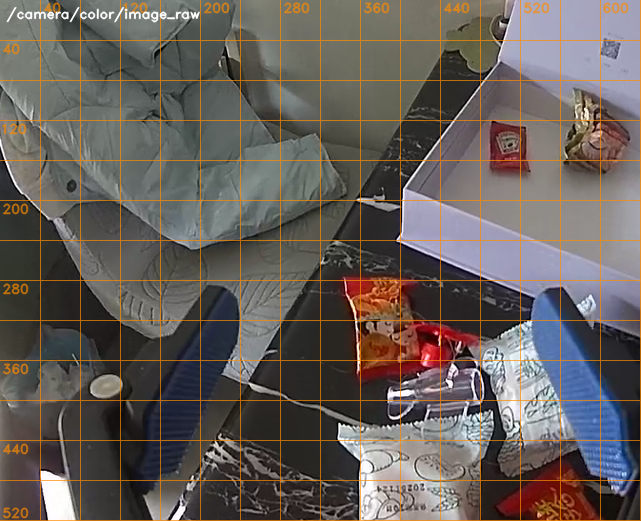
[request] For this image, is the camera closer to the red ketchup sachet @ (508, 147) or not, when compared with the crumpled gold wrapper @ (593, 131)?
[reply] No
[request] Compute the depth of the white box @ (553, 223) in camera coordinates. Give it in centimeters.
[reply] 36.1 centimetres
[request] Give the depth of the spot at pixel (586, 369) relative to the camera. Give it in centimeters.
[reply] 8.0 centimetres
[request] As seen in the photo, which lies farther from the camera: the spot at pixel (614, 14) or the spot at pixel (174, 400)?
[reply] The spot at pixel (614, 14)
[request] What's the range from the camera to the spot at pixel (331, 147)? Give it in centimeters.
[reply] 88.7 centimetres
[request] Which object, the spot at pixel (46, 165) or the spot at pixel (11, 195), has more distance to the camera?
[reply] The spot at pixel (11, 195)
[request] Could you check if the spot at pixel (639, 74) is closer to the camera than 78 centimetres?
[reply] Yes
